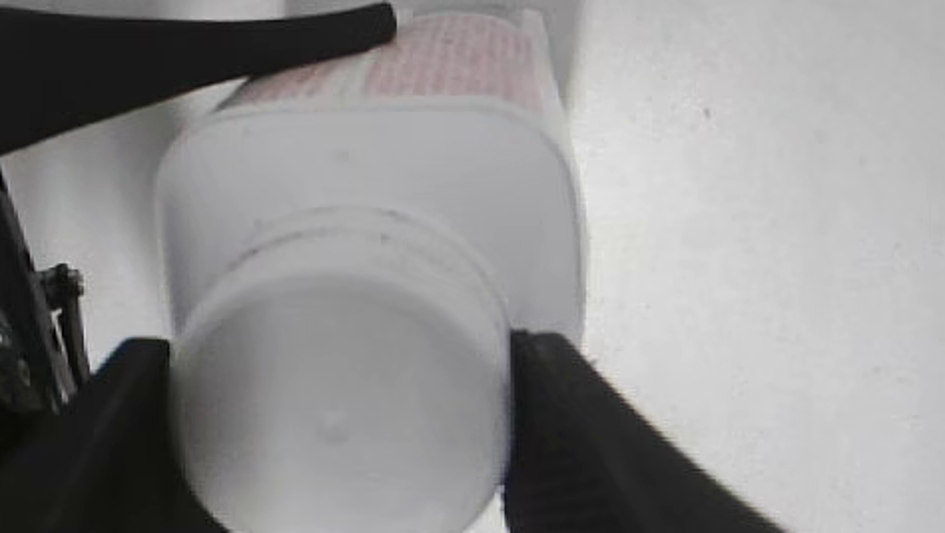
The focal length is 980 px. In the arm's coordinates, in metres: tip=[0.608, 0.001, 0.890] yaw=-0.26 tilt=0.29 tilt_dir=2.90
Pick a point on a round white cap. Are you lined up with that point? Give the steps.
Round white cap: at (339, 430)
Spot straight below the gripper: (344, 408)
Offset right in the picture ≈ 0.003 m
Offset up in the picture ≈ 0.007 m (as if seen from straight overhead; perspective puts the point's pixel below the landing spot)
Picture right, in the arm's axes = (cos(yaw), sin(yaw)) = (cos(-0.26), sin(-0.26)) = (0.966, -0.257)
Picture up, in the arm's axes = (-sin(yaw), cos(yaw)) = (0.257, 0.966)
Move = offset right · picture right + offset up · picture up = 0.003 · (0.966, -0.257) + 0.007 · (0.257, 0.966) = (0.005, 0.006) m
Target = tip + move = (0.608, 0.001) + (0.005, 0.006) = (0.613, 0.007) m
Length of the move = √(0.005² + 0.006²) = 0.008 m
Lined up (within 0.02 m)? 0.008 < 0.02, so yes
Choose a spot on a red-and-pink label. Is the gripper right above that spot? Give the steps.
Red-and-pink label: at (447, 64)
Spot straight below the gripper: (344, 408)
Offset right in the picture ≈ 0.005 m
Offset up in the picture ≈ 0.033 m
Picture right, in the arm's axes = (cos(yaw), sin(yaw)) = (cos(-0.26), sin(-0.26)) = (0.966, -0.257)
Picture up, in the arm's axes = (-sin(yaw), cos(yaw)) = (0.257, 0.966)
Move = offset right · picture right + offset up · picture up = 0.005 · (0.966, -0.257) + 0.033 · (0.257, 0.966) = (0.013, 0.031) m
Target = tip + move = (0.608, 0.001) + (0.013, 0.031) = (0.621, 0.032) m
Length of the move = √(0.013² + 0.031²) = 0.034 m
Lined up (within 0.02 m)? 0.034 ≥ 0.02, so no
